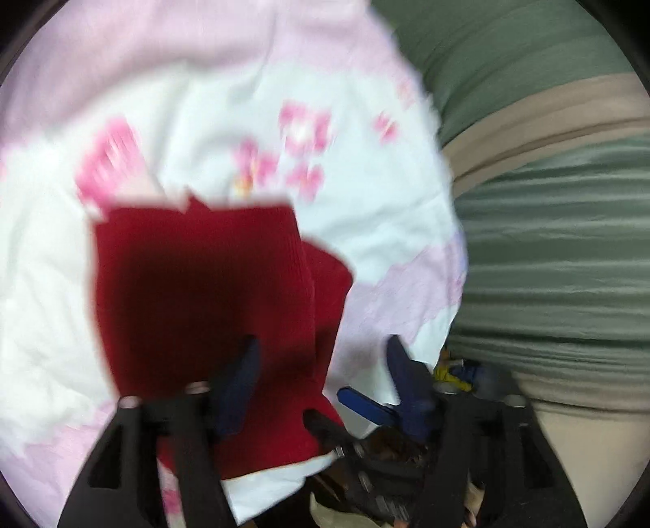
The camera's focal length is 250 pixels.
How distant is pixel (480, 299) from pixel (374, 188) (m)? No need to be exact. About 1.19m
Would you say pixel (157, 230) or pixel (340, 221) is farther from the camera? Pixel (340, 221)
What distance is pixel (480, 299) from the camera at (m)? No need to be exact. About 1.14m
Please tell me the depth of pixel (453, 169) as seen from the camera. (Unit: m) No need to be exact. About 1.02m
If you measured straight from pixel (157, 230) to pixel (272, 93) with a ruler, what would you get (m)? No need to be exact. About 0.18m
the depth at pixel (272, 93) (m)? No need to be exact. About 0.20m
